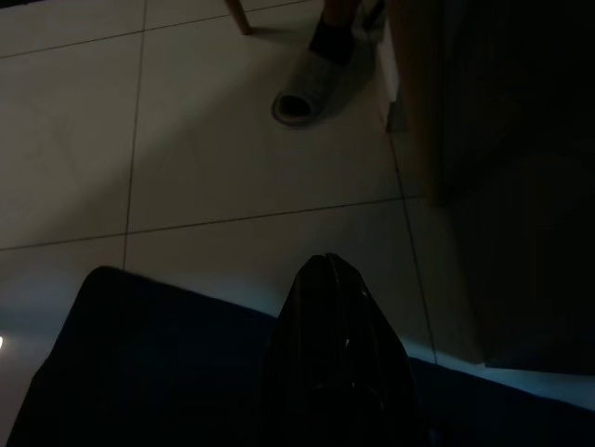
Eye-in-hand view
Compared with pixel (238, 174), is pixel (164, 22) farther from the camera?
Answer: yes
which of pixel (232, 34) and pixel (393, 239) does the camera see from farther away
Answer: pixel (232, 34)
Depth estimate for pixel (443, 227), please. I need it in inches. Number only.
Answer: 27.8
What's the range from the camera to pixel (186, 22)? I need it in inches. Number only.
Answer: 38.2
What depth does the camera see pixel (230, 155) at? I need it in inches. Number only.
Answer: 32.8
